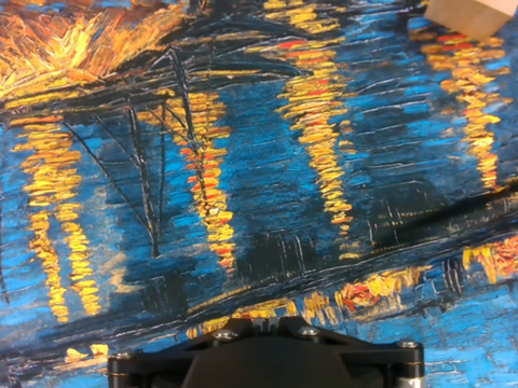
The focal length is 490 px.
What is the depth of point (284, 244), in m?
0.447
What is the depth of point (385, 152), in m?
0.447
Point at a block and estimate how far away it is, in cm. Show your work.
Pixel: (463, 17)
Edges: (430, 20), (508, 20)
Apparent size = 508 − 430 = 78 px
Physical size ≈ 7.1 cm
Depth = focal length × physical size ÷ apparent size = 490 × 7.1 ÷ 78 = 44.6 cm
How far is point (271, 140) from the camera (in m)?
0.449
